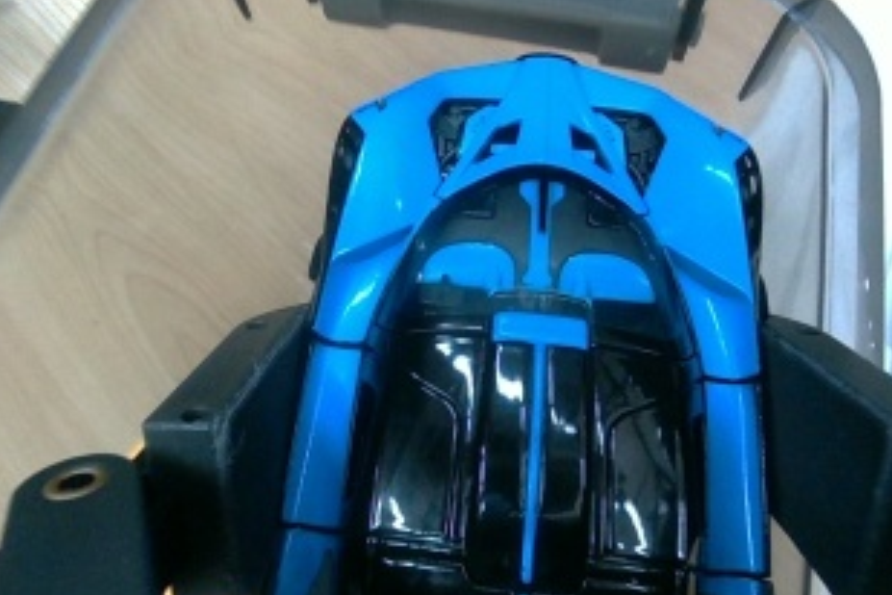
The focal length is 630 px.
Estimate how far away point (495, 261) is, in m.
0.089
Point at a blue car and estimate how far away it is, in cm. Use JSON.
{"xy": [523, 515], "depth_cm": 7.7}
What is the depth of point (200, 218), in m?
0.270
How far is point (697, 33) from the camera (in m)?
0.144
